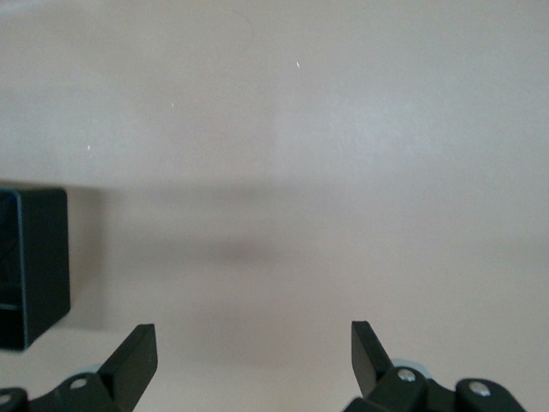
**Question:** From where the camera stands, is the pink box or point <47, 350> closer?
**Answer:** I can't spot any pink box.

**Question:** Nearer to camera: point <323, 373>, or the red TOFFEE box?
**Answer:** I'd need a view that shows the red TOFFEE box, and this one doesn't.

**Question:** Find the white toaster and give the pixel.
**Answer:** This photo doesn't show any white toaster.

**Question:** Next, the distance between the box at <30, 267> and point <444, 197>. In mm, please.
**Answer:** Around 613 millimetres, point to point.

